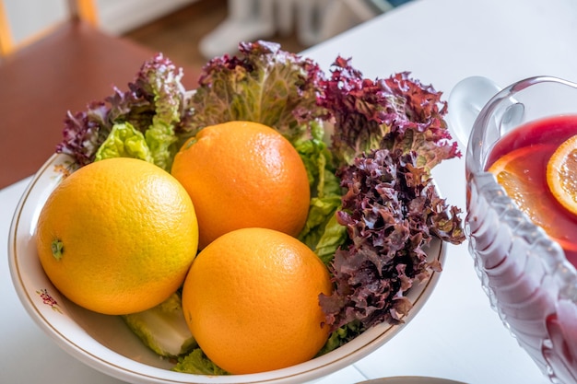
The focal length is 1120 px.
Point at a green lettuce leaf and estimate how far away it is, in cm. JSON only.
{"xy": [259, 90], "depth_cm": 69.7}
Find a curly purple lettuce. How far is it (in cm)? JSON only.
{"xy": [385, 192], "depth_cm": 60.1}
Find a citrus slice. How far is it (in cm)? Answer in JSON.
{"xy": [520, 180], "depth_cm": 59.7}
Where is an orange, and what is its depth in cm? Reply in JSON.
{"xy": [117, 237], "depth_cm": 58.9}
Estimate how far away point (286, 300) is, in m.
0.59
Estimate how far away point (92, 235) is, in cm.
58.9
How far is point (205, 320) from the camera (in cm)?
59.1
